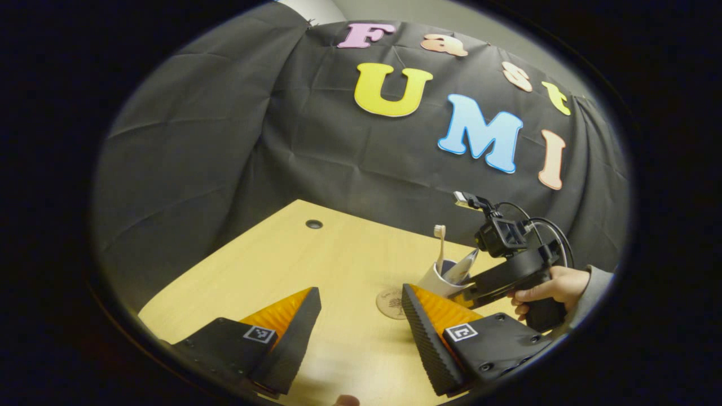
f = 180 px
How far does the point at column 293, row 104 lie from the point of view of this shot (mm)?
773

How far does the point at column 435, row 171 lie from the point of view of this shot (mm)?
778

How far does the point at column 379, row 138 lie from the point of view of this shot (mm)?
780

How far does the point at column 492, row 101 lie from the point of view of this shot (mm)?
592

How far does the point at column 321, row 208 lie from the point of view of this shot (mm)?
775

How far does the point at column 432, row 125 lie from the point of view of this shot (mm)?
717

